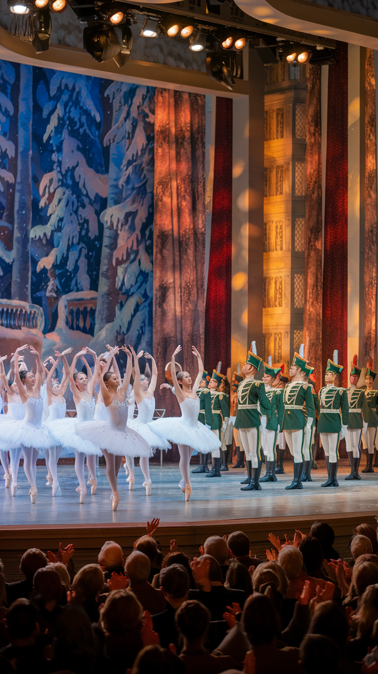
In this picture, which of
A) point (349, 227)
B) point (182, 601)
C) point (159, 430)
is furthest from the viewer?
point (349, 227)

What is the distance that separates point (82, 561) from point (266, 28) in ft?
38.3

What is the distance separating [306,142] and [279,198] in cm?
128

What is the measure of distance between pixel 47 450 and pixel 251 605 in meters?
11.5

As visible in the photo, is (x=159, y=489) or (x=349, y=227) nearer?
(x=159, y=489)

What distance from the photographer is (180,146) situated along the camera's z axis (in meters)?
25.7

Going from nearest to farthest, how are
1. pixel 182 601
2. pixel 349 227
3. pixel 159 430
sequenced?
pixel 182 601 < pixel 159 430 < pixel 349 227

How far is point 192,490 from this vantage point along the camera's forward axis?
53.0 ft

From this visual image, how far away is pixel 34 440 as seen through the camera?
14.0m

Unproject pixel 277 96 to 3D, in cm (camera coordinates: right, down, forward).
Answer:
(162, -442, 2664)

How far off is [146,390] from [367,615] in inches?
506

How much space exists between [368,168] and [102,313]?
5255 mm

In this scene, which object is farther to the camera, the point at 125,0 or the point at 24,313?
the point at 24,313

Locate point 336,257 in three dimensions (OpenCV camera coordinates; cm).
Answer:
(250, -136, 2459)

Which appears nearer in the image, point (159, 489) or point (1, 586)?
point (1, 586)

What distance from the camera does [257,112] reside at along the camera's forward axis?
80.9 feet

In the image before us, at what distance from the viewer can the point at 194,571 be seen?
601cm

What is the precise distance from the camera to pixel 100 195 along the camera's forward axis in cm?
2564

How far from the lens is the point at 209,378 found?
22.4m

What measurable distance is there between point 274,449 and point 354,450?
3.50 ft

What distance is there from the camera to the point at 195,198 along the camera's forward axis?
2594 cm

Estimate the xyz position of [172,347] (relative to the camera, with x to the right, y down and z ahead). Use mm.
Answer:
(-280, 190, 25094)

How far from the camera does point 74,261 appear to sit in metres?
25.3
